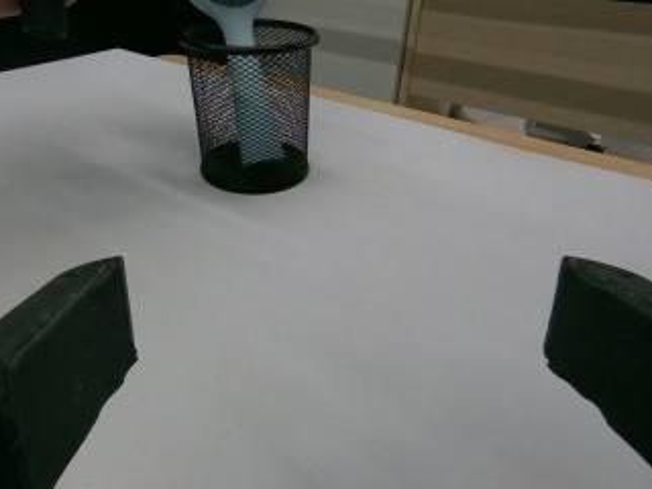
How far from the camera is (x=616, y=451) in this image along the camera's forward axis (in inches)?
6.68

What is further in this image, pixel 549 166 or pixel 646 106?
pixel 646 106

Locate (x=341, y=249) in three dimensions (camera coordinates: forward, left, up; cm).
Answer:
(26.3, -0.8, -0.3)

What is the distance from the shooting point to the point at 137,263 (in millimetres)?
240

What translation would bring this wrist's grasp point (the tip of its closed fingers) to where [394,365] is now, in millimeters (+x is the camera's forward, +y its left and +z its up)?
(83, -28, -46)

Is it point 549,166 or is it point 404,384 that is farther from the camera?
point 549,166

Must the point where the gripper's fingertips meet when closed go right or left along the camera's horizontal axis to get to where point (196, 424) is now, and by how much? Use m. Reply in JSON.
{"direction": "left", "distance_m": 0.051}

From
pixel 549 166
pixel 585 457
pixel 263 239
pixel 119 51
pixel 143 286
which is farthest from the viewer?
pixel 119 51

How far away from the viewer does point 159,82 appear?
0.510 m

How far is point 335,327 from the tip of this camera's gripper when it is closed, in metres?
0.104

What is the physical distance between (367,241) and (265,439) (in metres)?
0.140

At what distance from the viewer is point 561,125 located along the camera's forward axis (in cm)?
133.7

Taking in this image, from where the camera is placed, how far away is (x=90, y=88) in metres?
0.479

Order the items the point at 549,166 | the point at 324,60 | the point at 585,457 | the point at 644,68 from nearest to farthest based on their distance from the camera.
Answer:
the point at 585,457 → the point at 549,166 → the point at 644,68 → the point at 324,60

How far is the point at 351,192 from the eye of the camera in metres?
0.321

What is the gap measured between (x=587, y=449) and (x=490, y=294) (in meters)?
0.086

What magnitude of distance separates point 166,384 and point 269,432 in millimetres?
49

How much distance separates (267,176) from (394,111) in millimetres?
268

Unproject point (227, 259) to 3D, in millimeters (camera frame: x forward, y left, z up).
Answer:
(248, 56, -9)

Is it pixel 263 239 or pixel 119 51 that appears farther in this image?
pixel 119 51

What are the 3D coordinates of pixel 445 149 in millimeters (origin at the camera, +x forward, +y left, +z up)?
(391, -103, 82)

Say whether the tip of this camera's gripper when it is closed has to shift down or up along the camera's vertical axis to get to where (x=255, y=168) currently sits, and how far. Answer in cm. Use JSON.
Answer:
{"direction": "up", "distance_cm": 5.9}

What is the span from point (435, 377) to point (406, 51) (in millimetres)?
1437

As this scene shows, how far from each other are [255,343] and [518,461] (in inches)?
4.44

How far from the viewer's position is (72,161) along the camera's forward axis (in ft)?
1.097

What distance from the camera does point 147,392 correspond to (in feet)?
0.572

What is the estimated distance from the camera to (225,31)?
30.1 centimetres
